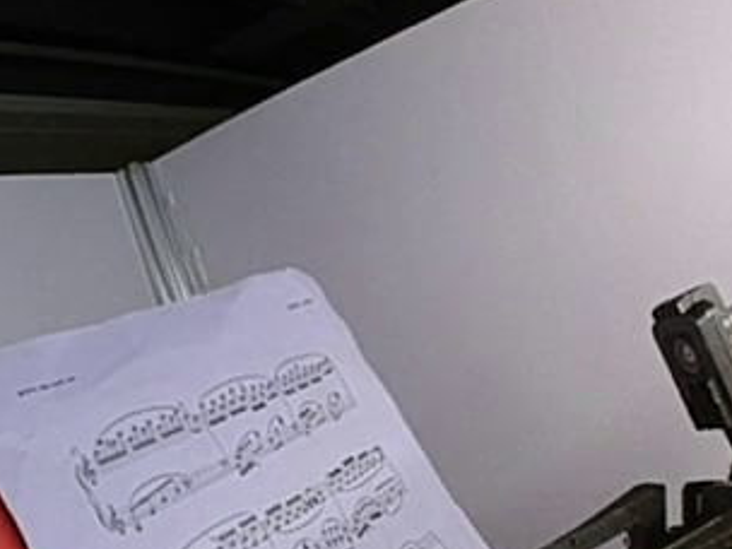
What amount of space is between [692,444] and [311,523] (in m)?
0.495

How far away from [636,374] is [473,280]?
17.5 centimetres

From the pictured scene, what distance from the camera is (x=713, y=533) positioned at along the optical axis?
0.244 metres

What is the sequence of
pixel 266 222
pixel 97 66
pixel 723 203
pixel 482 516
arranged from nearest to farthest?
pixel 723 203, pixel 482 516, pixel 266 222, pixel 97 66

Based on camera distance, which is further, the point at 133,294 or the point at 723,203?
the point at 133,294

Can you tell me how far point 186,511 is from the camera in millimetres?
264

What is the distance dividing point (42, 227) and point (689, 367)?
61.8 centimetres

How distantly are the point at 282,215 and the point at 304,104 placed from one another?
0.117 meters

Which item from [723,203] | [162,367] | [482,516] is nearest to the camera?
[162,367]

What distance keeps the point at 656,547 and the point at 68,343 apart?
25.3cm

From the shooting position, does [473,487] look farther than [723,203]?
Yes

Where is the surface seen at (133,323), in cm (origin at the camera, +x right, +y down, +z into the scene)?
(-8.7, 1.9, 29.5)

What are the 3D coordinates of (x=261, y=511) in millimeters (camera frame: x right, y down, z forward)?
(-37, 87, 288)

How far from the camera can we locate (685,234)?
67.1 cm

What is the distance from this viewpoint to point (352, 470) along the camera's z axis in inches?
13.37

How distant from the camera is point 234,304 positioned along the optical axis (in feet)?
1.137

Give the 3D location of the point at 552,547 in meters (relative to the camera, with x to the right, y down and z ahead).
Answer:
(0.077, 0.109, 0.311)

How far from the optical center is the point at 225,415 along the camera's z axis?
0.302 meters

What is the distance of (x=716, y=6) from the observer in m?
0.635

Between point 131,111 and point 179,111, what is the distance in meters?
0.329

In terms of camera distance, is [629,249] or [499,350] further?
[499,350]

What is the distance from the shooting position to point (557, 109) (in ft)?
2.315

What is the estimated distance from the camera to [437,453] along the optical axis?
786 mm
